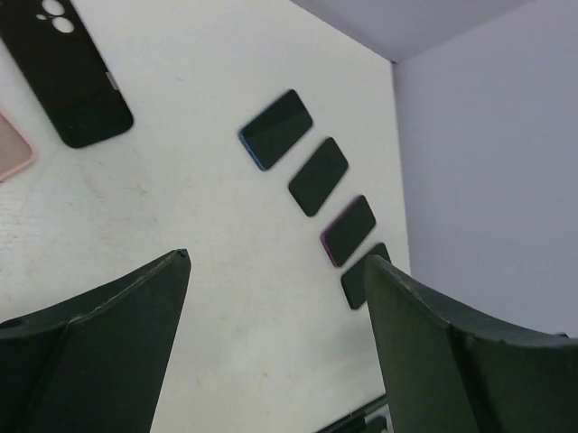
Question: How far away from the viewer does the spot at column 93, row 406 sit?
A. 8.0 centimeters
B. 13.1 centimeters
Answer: A

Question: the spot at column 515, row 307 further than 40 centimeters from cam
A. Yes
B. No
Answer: A

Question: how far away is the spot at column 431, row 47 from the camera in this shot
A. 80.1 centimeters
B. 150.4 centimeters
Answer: A

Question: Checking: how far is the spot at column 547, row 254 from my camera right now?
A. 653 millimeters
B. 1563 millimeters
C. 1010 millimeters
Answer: A

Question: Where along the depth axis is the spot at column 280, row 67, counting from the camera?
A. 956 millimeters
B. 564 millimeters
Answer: B

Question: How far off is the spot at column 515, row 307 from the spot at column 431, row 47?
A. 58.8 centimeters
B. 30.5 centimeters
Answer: A

